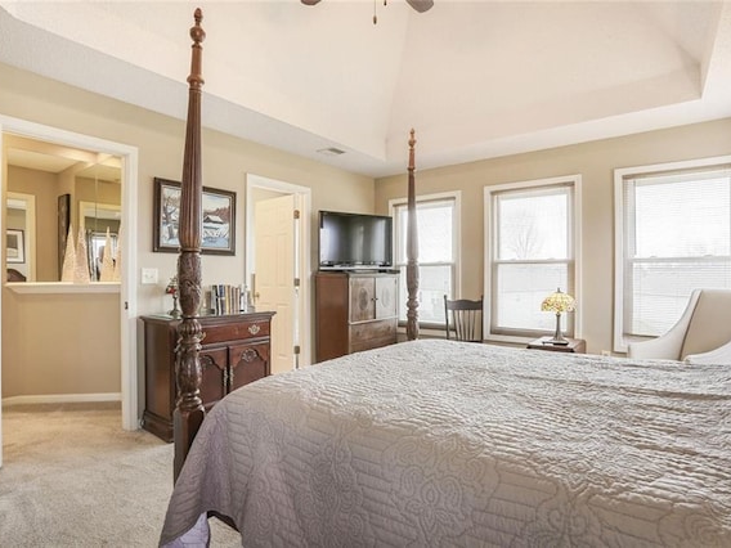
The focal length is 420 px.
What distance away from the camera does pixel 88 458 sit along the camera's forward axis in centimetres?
277

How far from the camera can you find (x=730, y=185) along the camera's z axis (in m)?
3.51

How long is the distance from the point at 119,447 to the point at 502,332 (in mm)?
3734

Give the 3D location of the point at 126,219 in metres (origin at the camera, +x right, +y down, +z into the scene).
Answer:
(-1.87, -0.43, 3.30)

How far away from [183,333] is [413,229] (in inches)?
71.5

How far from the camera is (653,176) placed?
3839 millimetres

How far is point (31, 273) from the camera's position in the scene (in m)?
4.52

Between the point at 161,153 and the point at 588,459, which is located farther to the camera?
the point at 161,153

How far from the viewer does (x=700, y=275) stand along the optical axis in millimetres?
3641

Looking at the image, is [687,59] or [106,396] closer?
[687,59]

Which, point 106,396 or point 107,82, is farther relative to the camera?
point 106,396

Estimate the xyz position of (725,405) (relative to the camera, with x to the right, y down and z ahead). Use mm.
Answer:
(1121, 411, 1280)

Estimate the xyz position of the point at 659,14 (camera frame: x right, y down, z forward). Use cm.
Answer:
(213, -188, 298)

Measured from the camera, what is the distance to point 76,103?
303 centimetres

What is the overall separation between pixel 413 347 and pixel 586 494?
155cm

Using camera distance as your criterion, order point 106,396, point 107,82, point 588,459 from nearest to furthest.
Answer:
1. point 588,459
2. point 107,82
3. point 106,396

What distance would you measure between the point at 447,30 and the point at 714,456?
3857mm

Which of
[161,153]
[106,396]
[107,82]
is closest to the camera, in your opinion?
[107,82]

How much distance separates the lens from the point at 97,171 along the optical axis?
15.4 ft

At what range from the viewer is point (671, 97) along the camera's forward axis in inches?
127

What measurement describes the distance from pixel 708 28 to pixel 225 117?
3.61 m

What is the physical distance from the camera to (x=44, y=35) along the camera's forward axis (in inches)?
94.4

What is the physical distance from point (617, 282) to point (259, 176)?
370 centimetres
